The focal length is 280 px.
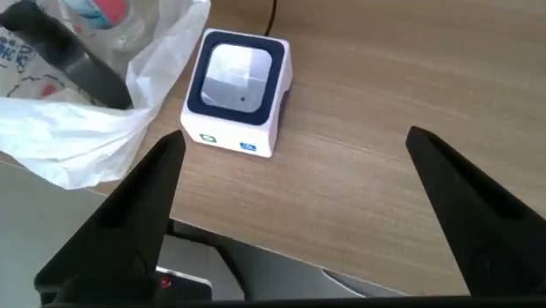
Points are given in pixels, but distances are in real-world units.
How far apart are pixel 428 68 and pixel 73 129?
1.300 feet

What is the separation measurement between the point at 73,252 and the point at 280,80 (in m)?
0.242

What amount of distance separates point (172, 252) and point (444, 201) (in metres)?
0.919

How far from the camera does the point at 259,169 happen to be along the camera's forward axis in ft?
1.062

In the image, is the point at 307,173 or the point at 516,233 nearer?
the point at 516,233

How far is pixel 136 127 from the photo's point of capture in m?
0.306

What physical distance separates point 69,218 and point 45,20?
1060 millimetres

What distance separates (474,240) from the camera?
83 millimetres

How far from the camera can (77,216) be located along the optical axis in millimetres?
1074

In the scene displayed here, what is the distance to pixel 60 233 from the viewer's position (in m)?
1.059

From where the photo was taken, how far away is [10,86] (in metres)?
0.361

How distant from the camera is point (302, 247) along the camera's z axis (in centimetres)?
29.9

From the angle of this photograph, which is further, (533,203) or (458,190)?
(533,203)

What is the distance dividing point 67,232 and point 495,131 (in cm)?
130.4

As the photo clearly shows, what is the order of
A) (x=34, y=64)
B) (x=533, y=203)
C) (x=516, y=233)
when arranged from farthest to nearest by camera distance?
(x=34, y=64)
(x=533, y=203)
(x=516, y=233)

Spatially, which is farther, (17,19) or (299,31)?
(299,31)

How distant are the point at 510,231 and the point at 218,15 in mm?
400

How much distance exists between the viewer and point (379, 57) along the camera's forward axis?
1.172ft

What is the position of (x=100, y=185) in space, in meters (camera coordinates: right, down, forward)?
(-0.197, 0.036, 0.322)

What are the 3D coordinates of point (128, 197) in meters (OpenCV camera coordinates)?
(-0.044, 0.013, 0.086)

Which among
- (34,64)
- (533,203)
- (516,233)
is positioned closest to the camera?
(516,233)

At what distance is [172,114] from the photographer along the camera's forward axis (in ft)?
1.137

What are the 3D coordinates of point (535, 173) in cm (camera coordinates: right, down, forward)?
(28.8, 2.1, 31.0)
